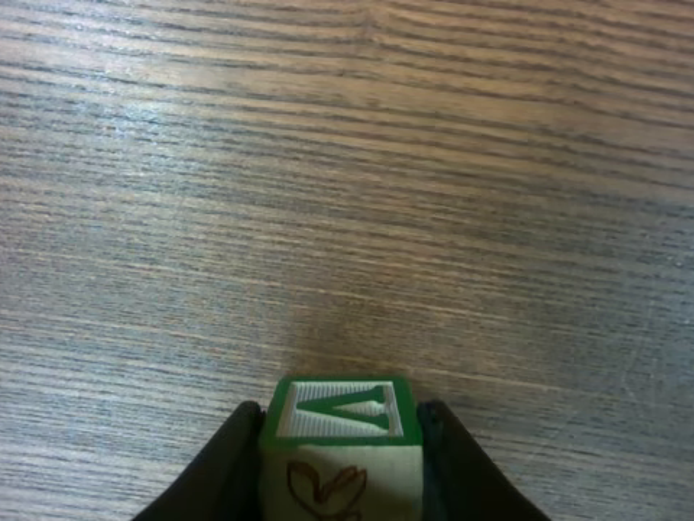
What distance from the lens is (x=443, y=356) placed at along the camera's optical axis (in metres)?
0.108

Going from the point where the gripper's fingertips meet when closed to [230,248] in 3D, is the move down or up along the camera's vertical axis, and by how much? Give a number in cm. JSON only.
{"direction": "up", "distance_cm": 3.7}

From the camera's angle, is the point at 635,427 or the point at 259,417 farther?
the point at 635,427

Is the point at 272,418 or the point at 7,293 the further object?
the point at 7,293

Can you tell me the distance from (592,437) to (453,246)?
0.186ft

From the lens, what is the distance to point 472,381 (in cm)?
10.9

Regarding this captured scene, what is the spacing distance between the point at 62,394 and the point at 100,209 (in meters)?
0.047

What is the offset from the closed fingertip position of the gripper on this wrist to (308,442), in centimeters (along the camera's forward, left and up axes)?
(-1.6, 0.5, 0.3)

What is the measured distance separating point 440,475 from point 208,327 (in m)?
0.062

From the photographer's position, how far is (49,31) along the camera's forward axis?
3.90 inches

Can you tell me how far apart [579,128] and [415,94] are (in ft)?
0.115

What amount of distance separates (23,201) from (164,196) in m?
0.033

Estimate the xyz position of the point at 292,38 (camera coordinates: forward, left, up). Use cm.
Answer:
(9.7, 1.1, 4.6)

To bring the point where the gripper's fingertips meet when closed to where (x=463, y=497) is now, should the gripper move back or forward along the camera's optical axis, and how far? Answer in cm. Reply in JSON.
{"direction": "back", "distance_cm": 3.3}

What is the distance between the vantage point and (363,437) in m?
0.081

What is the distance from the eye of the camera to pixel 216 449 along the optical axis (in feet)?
0.234

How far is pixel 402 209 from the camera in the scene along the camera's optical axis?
10.3 cm

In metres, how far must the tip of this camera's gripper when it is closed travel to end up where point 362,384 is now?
0.011

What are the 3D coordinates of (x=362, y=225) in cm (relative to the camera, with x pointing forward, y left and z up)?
(10.3, -0.3, 0.8)

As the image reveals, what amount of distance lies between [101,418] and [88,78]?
79 millimetres

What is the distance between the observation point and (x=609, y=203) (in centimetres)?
10.1

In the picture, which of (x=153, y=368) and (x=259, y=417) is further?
(x=153, y=368)

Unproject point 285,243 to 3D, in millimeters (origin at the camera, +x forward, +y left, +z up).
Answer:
(105, 14, 4)

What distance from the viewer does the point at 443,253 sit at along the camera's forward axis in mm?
104

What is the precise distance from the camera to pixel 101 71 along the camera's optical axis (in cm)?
10.0
